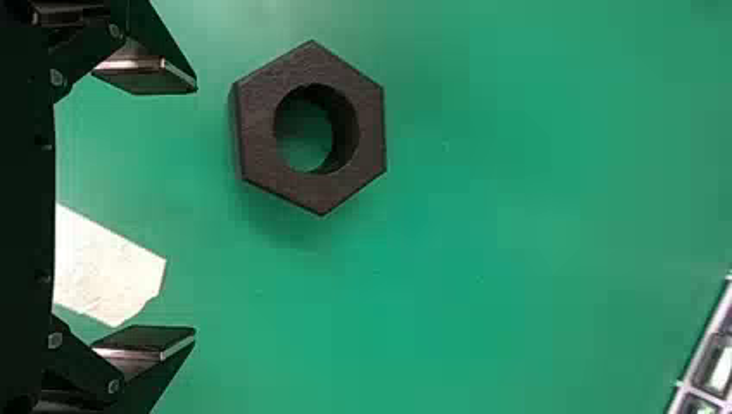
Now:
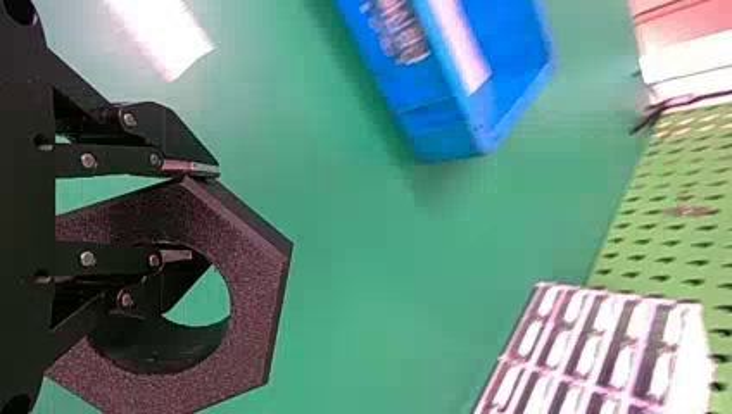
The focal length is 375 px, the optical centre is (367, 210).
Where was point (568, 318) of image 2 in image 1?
out of view
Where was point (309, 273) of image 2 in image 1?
[602, 93]
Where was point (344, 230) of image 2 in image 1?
[627, 43]
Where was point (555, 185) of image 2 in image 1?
out of view
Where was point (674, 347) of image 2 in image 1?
out of view
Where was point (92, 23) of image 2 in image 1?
out of view
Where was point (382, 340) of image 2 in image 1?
[667, 160]
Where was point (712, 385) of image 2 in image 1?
out of view
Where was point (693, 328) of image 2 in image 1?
out of view
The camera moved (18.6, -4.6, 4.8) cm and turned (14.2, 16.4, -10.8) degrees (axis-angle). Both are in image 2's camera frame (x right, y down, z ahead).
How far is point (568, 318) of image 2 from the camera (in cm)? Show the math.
In image 1: out of view, so can't triangulate
Depth by eye ≈ 58.2 cm
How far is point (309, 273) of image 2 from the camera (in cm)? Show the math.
In image 1: (602, 93)
Lens distortion: small
Corrected for the turn = (602, 93) rotated by (-14.2, -16.4, 10.8) degrees = (474, 227)
Disparity in x = 474 - 309 = 165 px
Pixels from centre = 474 - 367 = 107 px
Depth = (focal length * move right - pixels from centre * move ahead) / disparity = (375 * 18.6 - 107 * 4.8) / 165 = (6975 - 513.6) / 165 = 6461.4 / 165 = 39.2 cm
